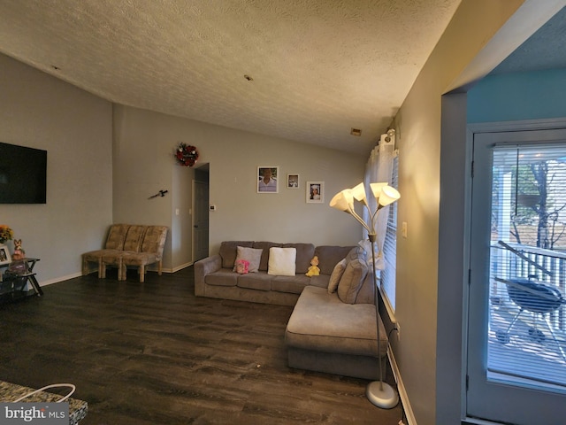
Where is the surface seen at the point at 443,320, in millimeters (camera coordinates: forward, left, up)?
(1262, -815, -550)

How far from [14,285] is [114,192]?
7.74 ft

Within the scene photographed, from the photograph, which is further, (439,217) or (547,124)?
(547,124)

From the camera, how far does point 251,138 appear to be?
4.64m

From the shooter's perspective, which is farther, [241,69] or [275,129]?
[275,129]

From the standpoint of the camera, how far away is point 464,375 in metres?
1.70

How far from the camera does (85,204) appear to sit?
16.0 ft

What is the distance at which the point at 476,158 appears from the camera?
168 centimetres

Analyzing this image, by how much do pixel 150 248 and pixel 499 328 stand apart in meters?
5.33

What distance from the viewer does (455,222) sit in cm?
124

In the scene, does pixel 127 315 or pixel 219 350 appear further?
pixel 127 315

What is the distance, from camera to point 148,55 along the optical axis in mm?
2338

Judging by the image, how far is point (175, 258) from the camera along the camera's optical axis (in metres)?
5.34

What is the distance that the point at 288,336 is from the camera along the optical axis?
2143 mm

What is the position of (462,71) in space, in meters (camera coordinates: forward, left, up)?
(1.05, -0.75, 0.59)

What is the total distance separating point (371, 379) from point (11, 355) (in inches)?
130

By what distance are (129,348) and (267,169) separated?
128 inches

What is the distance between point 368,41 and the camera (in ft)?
4.40

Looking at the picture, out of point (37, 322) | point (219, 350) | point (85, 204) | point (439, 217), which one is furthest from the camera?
point (85, 204)

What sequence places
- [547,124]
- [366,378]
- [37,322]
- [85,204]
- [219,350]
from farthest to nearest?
[85,204]
[37,322]
[219,350]
[366,378]
[547,124]

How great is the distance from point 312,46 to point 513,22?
3.27 feet

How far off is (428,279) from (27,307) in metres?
4.85

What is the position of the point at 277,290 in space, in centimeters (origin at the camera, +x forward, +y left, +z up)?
(364, 8, -115)
